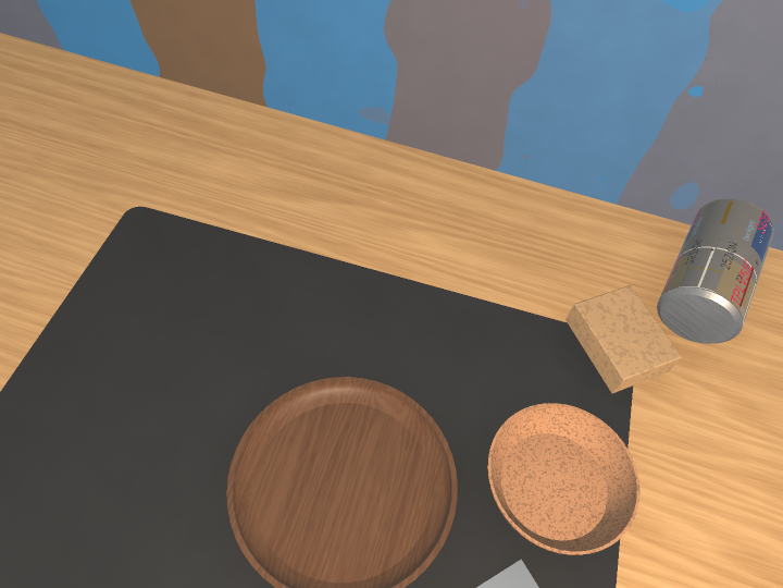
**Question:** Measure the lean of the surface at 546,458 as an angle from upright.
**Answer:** 90°

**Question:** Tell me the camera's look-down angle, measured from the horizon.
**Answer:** 56°

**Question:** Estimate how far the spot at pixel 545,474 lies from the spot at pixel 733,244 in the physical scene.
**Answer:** 25 cm

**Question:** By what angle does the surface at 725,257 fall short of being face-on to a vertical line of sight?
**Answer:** 7°

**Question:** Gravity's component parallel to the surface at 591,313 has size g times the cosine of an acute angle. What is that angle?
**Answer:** 90°

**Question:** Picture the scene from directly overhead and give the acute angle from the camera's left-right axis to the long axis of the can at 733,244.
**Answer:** 59°

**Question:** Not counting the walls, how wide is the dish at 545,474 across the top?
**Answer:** 10 cm

